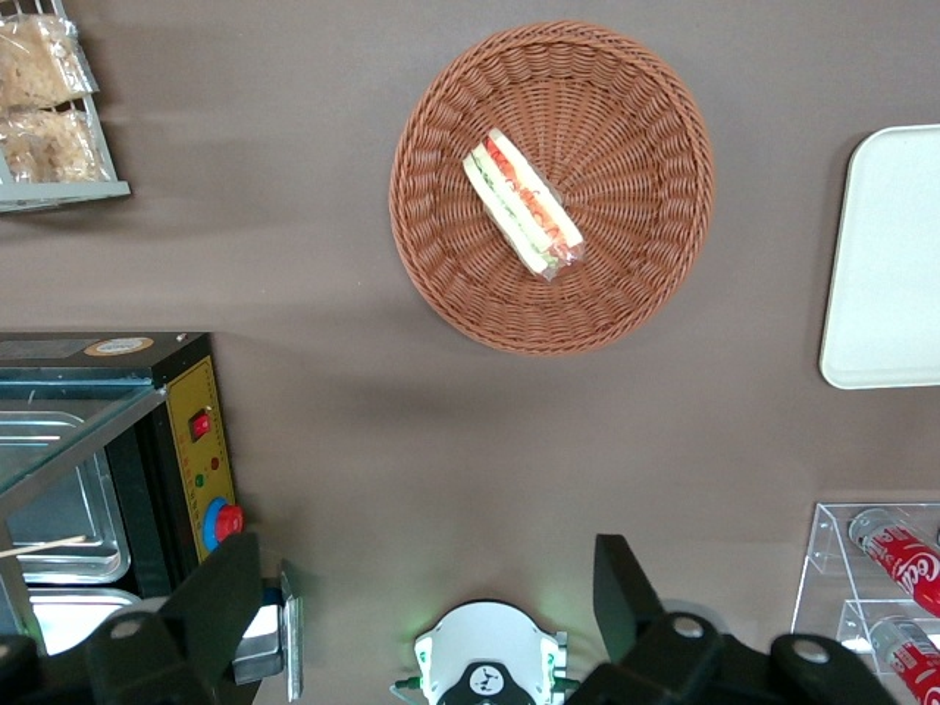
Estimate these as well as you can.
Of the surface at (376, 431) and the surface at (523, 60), the surface at (376, 431) is lower.
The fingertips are forty-six centimetres off the work surface.
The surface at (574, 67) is two centimetres above the work surface.
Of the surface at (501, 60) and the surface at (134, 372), the surface at (501, 60) is lower.
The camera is fifty-nine centimetres above the work surface.
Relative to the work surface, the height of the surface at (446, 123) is three centimetres.
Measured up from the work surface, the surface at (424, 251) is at four centimetres.
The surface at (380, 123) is zero centimetres above the work surface.
